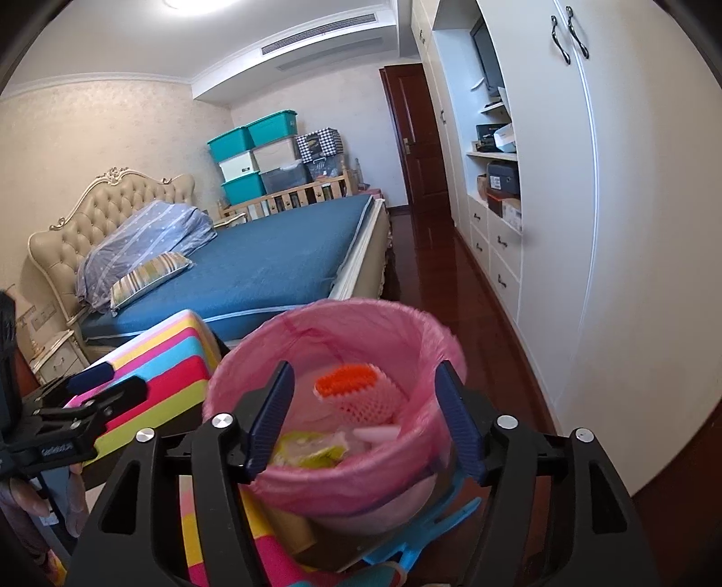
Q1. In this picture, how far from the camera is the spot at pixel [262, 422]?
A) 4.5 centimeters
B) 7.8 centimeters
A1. B) 7.8 centimeters

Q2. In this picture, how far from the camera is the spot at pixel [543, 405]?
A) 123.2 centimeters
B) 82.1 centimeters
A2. B) 82.1 centimeters

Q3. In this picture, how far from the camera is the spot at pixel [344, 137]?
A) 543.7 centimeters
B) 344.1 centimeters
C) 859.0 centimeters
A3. B) 344.1 centimeters

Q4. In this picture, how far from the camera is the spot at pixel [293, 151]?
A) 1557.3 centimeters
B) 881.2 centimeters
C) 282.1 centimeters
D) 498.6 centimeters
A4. C) 282.1 centimeters

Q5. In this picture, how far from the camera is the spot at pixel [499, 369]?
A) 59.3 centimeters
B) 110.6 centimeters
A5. B) 110.6 centimeters

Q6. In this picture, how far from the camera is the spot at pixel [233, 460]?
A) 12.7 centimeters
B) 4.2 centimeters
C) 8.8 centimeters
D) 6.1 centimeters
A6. D) 6.1 centimeters

